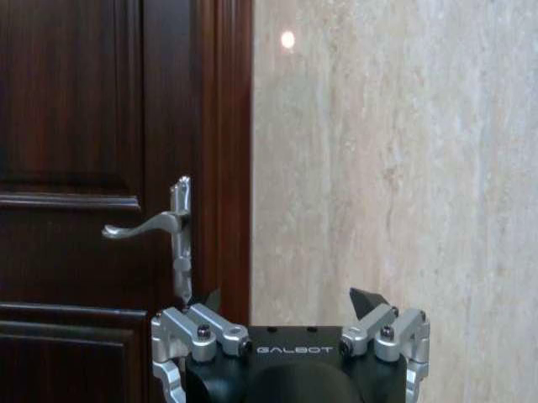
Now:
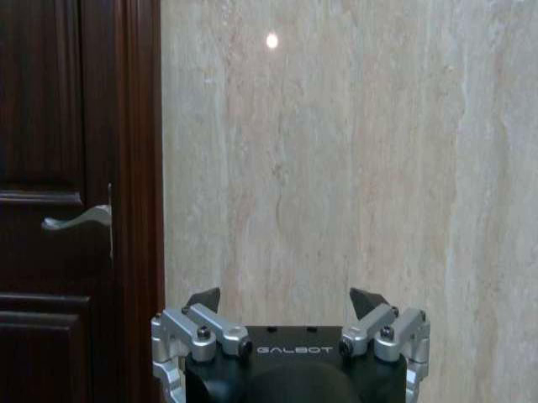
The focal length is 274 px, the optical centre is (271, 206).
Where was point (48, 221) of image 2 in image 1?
[108, 229]
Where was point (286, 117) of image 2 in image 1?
[402, 111]
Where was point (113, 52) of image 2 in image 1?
[199, 35]
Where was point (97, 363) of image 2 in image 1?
[153, 385]
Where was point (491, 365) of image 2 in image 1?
out of view
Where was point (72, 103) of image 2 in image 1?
[131, 97]
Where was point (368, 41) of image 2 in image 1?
[507, 20]
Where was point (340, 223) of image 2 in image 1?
[463, 236]
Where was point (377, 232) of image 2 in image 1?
[508, 248]
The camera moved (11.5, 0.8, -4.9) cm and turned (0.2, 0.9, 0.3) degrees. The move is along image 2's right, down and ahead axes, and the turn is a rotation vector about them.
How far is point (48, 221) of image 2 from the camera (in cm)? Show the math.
In image 1: (108, 229)
Lens distortion: small
With the camera's turn undone = (108, 229) rotated by (-0.2, -0.9, -0.3) degrees = (102, 231)
Parallax in x = 102 - 48 = 54 px
Pixels from centre = 102 - 271 = -169 px
Depth = (focal length * move right - pixels from centre * move ahead) / parallax = (274 * 11.5 - (-169) * (-4.9)) / 54 = (3151 - 828.1) / 54 = 2322.9 / 54 = 43.0 cm
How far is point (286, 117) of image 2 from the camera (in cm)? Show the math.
In image 1: (402, 111)
Lens distortion: small, but non-square pixels can throw off triangulation
Depth ≈ 33.9 cm
